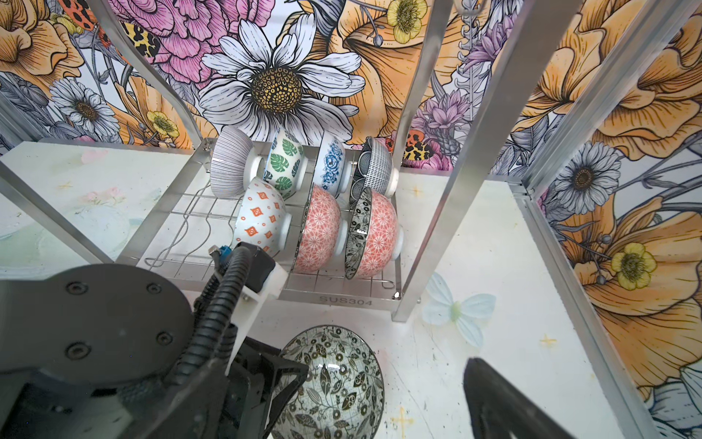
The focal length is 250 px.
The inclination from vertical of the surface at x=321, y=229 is 40 degrees.
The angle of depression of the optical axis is 48 degrees.
